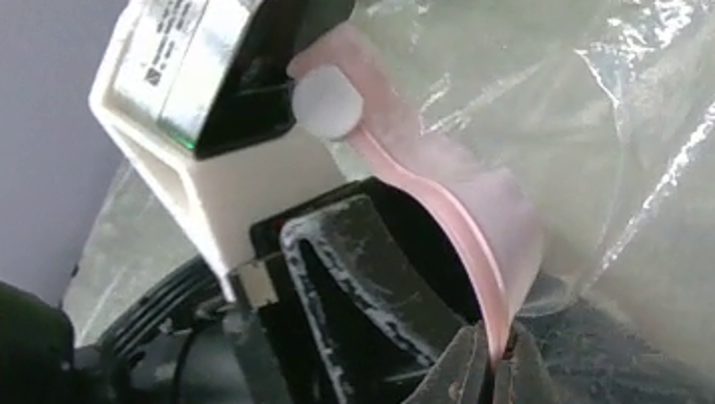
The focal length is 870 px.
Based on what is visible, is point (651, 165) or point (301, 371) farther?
point (651, 165)

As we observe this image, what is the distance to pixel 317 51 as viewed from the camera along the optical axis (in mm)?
186

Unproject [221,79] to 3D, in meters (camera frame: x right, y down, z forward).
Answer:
(-0.025, -0.024, 0.177)

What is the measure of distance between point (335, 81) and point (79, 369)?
10.8 cm

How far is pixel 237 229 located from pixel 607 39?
0.223 m

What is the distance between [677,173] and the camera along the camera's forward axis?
308 millimetres

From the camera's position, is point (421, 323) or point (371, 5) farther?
point (371, 5)

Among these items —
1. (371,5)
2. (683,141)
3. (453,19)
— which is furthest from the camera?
(371,5)

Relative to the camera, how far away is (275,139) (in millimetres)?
191

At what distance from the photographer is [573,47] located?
1.212 feet

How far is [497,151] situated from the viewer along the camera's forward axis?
0.384 meters

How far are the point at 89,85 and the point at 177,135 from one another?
21.58 inches

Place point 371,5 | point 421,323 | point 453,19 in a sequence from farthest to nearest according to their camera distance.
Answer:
1. point 371,5
2. point 453,19
3. point 421,323

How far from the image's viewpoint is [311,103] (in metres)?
0.183

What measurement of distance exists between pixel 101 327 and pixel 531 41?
1.179 feet

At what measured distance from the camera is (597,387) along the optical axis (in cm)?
21.1

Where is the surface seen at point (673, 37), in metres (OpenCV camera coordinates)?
(0.125, -0.066, 0.330)

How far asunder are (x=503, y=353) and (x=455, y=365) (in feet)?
0.043

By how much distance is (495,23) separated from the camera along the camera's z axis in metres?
0.412

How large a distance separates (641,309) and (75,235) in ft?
1.725

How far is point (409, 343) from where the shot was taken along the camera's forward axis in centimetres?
17.6

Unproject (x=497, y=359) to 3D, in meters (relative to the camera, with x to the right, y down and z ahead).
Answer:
(0.021, 0.024, 0.130)

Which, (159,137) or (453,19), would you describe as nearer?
(159,137)
